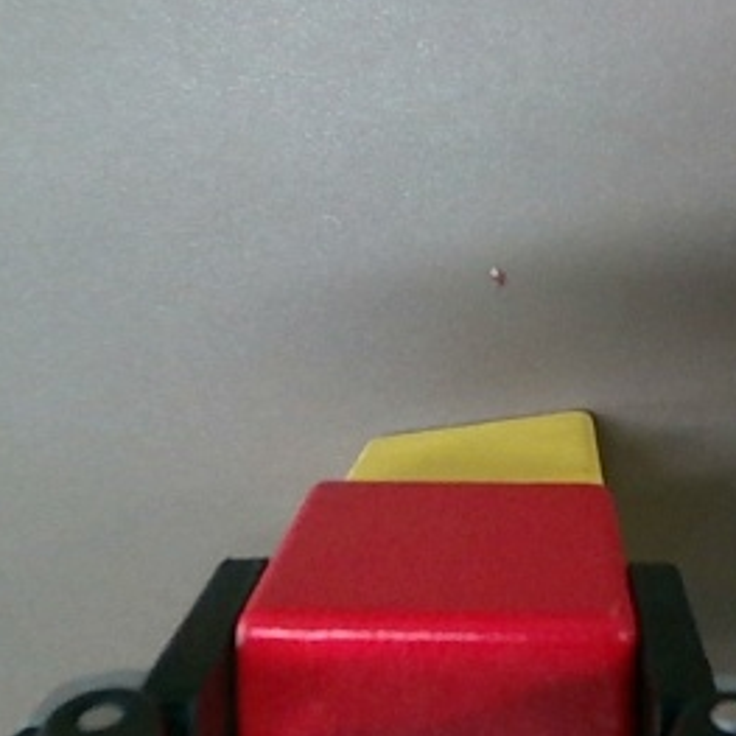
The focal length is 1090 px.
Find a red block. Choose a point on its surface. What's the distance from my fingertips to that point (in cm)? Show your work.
Where the fingertips would meet: at (447, 620), depth ~ 16.4 cm
Red block: at (435, 675), depth ~ 12.8 cm
Forward = object depth - fingertip depth = 12.8 - 16.4 = -3.6 cm
Right of the fingertips ~ 0.1 cm
Down from the fingertips ~ -0.7 cm
Straight-line distance = sqrt(forward**2 + right**2 + down**2) = sqrt((-3.6)**2 + 0.1**2 + (-0.7)**2) = 3.7 cm
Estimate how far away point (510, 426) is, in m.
0.232
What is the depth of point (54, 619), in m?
0.244
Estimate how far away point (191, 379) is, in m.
0.238
